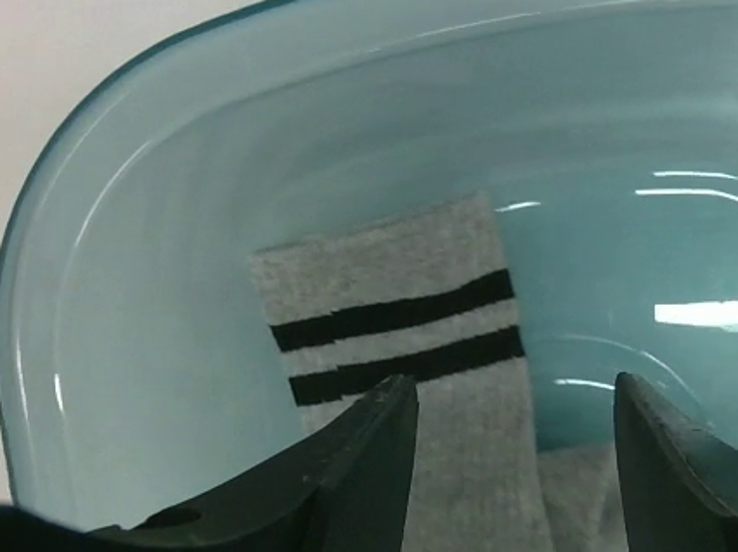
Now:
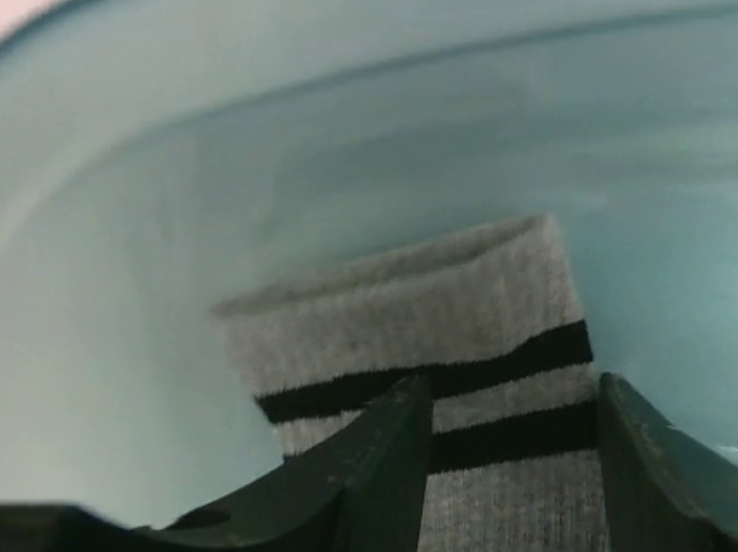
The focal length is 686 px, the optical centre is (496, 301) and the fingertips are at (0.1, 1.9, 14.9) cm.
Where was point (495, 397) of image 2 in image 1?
[446, 327]
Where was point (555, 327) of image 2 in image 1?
[487, 273]
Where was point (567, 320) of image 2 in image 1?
[495, 268]
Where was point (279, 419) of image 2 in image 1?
[289, 347]
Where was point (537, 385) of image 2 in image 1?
[476, 316]
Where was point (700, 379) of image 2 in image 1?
[585, 295]
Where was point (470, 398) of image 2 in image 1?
[428, 328]
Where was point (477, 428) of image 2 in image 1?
[434, 350]
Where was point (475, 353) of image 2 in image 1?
[432, 289]
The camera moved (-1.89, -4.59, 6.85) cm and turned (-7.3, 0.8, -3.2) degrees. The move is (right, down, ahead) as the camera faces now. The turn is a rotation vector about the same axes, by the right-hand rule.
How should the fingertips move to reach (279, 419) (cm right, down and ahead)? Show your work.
In image 1: (289, 347)
Lens distortion: small
Corrected for the turn = (289, 347) rotated by (7.3, -0.8, 3.2) degrees = (279, 248)
Disparity in y = 248 - 419 = -171 px
Pixels from centre = 248 - 301 = -53 px
Depth = (focal length × move down - pixels from centre × move ahead) / disparity = (686 × (-4.59) - (-53) × 6.85) / (-171) = (-3148.74 - (-363.05)) / (-171) = -2785.69 / (-171) = 16.3 cm
Right of the camera = (x - centre x) × depth / focal length = (279 - 496) × 16.3 / 686 = -5.2 cm
Down from the camera = (y - centre y) × depth / focal length = (419 - 301) × 16.3 / 686 = 2.8 cm
Offset = (right, down, depth) - fingertips = (-5.2, 2.8, 16.3) - (0.1, 1.9, 14.9) = (-5.3, 0.9, 1.4) cm
Between the fingers? no
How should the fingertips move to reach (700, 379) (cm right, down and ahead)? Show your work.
In image 1: (585, 295)
Lens distortion: small
Corrected for the turn = (585, 295) rotated by (7.3, -0.8, 3.2) degrees = (579, 212)
Disparity in y = 212 - 379 = -167 px
Pixels from centre = 212 - 301 = -89 px
Depth = (focal length × move down - pixels from centre × move ahead) / disparity = (686 × (-4.59) - (-89) × 6.85) / (-167) = (-3148.74 - (-609.65)) / (-167) = -2539.09 / (-167) = 15.2 cm
Right of the camera = (x - centre x) × depth / focal length = (700 - 496) × 15.2 / 686 = 4.5 cm
Down from the camera = (y - centre y) × depth / focal length = (379 - 301) × 15.2 / 686 = 1.7 cm
Offset = (right, down, depth) - fingertips = (4.5, 1.7, 15.2) - (0.1, 1.9, 14.9) = (4.4, -0.2, 0.3) cm
Between the fingers? maybe
